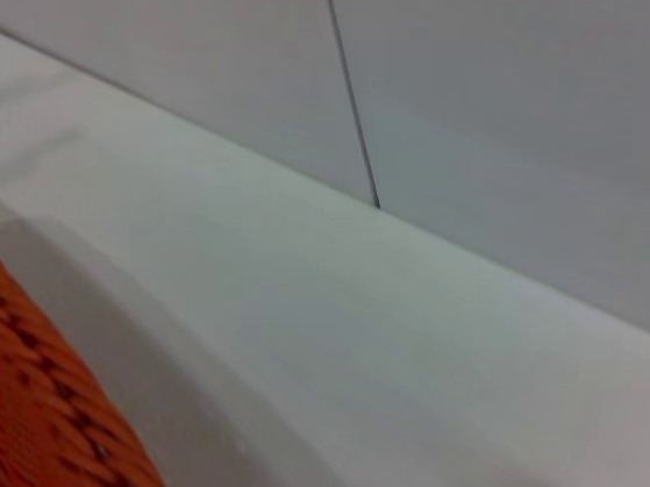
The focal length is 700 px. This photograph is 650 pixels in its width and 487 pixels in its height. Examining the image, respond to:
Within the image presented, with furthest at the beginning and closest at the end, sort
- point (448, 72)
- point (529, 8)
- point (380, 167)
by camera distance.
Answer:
point (380, 167) → point (448, 72) → point (529, 8)

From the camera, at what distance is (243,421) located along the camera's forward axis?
306mm

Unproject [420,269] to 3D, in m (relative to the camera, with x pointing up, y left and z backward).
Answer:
(-0.012, -0.046, -0.338)

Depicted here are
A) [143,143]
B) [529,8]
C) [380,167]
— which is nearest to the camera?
[529,8]

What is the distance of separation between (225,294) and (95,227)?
0.342 feet

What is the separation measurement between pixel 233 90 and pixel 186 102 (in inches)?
2.58

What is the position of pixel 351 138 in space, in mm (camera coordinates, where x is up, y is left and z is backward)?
(51, -13, -341)

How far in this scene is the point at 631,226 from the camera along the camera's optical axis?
9.78 inches

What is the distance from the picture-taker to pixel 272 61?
0.342 meters

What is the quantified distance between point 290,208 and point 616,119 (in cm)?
20.0

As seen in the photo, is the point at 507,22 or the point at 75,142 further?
the point at 75,142

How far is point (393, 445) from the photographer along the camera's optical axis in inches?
11.15

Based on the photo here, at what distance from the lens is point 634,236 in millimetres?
251

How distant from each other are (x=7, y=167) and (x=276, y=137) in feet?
0.632

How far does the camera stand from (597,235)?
26.5 cm

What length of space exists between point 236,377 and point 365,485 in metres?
0.080

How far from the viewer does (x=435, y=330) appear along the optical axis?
1.028ft

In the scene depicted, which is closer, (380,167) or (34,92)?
(380,167)

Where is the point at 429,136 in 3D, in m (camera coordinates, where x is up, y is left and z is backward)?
(0.045, -0.044, -0.294)

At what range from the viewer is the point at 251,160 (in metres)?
0.419

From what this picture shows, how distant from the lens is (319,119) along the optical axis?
34.9 centimetres

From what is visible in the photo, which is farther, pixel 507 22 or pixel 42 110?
pixel 42 110

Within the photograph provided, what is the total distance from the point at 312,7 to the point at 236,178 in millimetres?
142
